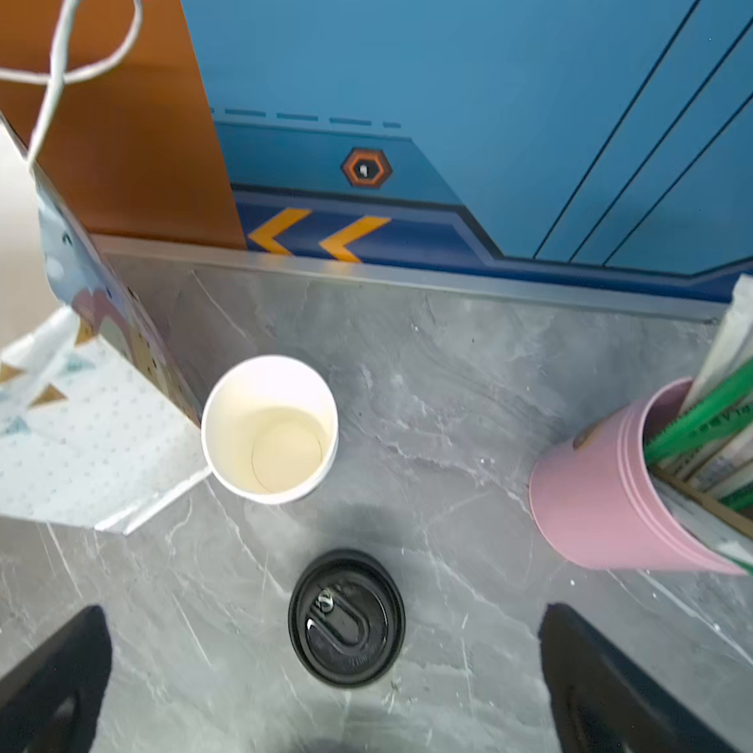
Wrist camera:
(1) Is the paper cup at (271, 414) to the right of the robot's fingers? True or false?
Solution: false
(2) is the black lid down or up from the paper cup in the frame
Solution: down
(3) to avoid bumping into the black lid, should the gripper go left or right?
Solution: left
